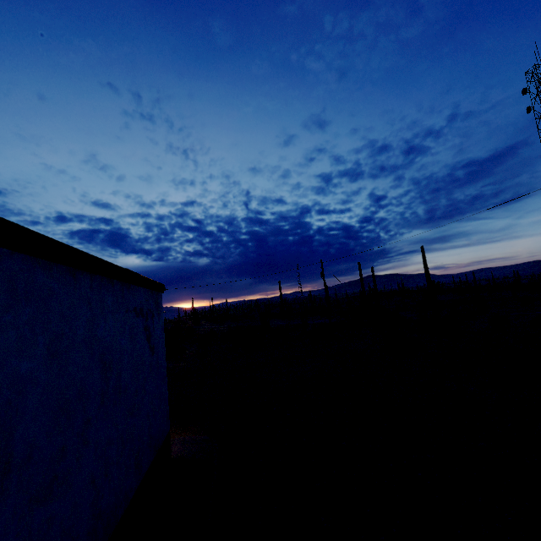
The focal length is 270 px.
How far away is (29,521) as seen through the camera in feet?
8.72

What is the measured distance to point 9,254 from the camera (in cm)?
273

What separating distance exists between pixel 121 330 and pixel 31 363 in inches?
92.8

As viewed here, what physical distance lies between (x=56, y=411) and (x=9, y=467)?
2.36 ft

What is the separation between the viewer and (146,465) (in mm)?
5848

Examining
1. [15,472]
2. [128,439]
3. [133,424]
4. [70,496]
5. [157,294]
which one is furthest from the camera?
[157,294]

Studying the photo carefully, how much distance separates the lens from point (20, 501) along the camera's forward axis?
102 inches

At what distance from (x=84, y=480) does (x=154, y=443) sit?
3149 mm

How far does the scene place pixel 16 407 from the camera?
2.64 meters

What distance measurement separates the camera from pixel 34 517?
272 centimetres

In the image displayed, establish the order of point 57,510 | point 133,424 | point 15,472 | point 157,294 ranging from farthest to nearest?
point 157,294 → point 133,424 → point 57,510 → point 15,472

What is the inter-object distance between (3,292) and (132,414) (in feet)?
12.5

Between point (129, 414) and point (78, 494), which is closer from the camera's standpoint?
point (78, 494)

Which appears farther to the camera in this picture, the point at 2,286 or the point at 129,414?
the point at 129,414

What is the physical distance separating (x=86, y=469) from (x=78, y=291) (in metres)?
2.43

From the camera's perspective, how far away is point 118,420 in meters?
4.75

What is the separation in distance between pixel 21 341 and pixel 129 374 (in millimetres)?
2978

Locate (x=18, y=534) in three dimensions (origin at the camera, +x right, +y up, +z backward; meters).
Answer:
(-2.35, -2.46, -2.52)

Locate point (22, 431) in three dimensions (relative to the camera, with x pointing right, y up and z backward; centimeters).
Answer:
(-246, -160, -268)

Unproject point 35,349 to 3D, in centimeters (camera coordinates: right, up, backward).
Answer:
(-257, -86, -295)

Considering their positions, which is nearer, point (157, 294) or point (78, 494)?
point (78, 494)

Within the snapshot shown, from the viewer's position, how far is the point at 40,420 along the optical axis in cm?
293

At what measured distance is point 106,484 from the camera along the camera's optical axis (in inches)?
164
